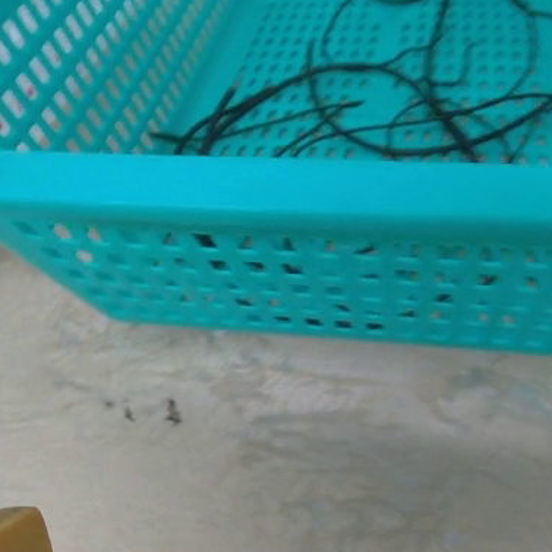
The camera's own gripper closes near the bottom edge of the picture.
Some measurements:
In the gripper's forward direction, the gap from the tips to the teal basket at (545, 252) measures 62 millimetres.
In the wrist camera view, aligning the jaws with the teal basket at (545, 252) takes a move of 49 millimetres right and 27 millimetres up.
